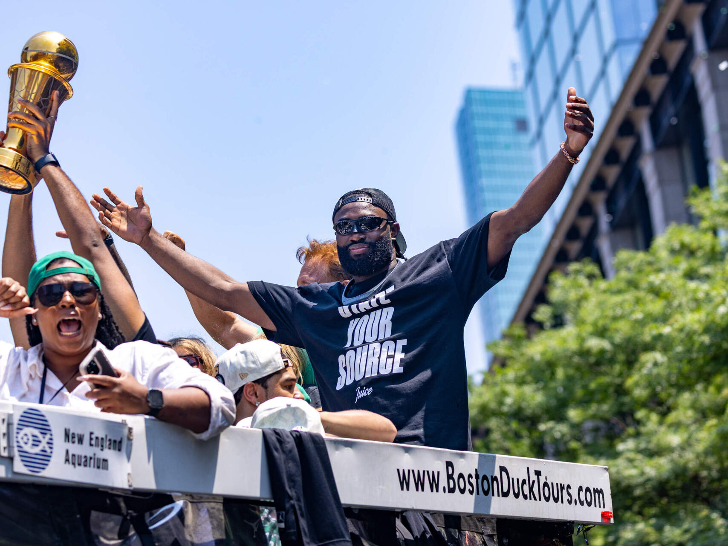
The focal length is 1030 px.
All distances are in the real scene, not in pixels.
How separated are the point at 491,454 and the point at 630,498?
13.8 m

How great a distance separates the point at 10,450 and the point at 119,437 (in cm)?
31

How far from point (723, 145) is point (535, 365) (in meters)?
7.93

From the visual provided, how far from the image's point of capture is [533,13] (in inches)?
1942

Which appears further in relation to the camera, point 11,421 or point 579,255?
point 579,255

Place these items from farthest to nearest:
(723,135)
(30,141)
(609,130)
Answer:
(609,130) > (723,135) > (30,141)

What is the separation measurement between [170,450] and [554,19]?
4393 centimetres

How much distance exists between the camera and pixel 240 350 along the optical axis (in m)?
4.42

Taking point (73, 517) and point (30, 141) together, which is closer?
point (73, 517)

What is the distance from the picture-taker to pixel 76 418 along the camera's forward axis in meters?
2.79

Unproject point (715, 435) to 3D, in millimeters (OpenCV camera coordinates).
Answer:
(4458, 2058, 13095)

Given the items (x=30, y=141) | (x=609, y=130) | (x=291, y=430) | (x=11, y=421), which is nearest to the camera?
(x=11, y=421)

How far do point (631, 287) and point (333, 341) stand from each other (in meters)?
16.4

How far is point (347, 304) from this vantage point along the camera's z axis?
4.70 m

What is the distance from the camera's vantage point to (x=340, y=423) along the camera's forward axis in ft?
12.5

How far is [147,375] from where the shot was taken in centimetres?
347

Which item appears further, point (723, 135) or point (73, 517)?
point (723, 135)

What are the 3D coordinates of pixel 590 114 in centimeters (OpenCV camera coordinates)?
(100, -70, 452)

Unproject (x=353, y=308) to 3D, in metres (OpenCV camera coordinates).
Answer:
(-0.05, 0.16, 4.62)

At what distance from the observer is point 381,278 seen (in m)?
4.81

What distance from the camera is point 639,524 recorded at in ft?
54.2

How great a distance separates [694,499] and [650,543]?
1312mm

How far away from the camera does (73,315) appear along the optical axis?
3.54 metres
